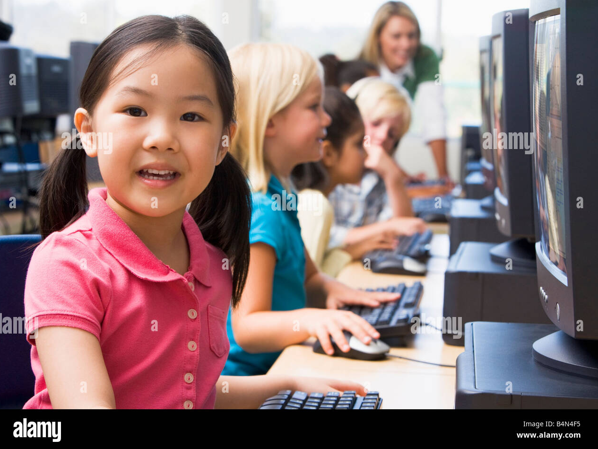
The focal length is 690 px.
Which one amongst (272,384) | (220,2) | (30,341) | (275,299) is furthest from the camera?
(220,2)

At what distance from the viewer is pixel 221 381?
0.91m

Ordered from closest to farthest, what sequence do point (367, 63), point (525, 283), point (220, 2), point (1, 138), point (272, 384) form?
point (272, 384) < point (525, 283) < point (367, 63) < point (1, 138) < point (220, 2)

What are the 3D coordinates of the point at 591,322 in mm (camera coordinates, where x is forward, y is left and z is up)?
(649, -275, -92)

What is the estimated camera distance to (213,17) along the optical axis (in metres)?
4.96

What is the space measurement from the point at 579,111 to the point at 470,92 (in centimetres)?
466

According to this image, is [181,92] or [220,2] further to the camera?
[220,2]

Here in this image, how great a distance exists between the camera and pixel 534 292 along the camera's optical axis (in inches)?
43.6

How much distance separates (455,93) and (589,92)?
15.2 feet

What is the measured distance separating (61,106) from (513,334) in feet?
9.64

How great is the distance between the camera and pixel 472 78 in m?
5.07

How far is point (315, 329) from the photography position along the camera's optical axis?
44.0 inches

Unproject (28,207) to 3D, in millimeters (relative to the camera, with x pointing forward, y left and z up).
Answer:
(3287, 1292, 81)

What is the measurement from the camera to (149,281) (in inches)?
29.9

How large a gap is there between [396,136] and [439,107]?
4.57ft

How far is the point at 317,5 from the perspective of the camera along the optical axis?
5.12 meters

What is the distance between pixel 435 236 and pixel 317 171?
48 cm

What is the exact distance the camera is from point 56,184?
83 cm

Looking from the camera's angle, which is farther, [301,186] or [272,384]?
[301,186]

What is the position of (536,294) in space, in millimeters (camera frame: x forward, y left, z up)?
(1105, -380, -111)

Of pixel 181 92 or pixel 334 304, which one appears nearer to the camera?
pixel 181 92

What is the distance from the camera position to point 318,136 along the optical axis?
1.41m

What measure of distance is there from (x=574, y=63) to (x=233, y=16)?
180 inches
